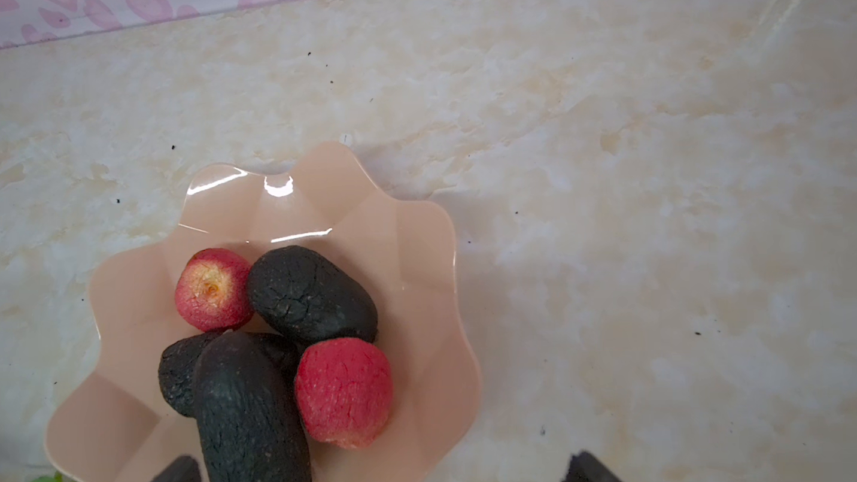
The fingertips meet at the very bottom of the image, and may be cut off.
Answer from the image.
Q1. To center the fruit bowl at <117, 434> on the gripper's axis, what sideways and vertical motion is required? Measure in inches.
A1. Left 6 inches / down 4 inches

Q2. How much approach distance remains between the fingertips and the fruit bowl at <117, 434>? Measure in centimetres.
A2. 11 centimetres

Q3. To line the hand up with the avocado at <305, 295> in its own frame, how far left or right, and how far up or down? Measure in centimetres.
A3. Left 4 centimetres / down 5 centimetres

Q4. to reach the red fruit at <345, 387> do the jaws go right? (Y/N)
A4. N

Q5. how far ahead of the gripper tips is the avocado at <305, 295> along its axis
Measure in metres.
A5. 0.15 metres

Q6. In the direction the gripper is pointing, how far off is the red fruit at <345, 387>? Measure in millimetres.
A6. 92 millimetres

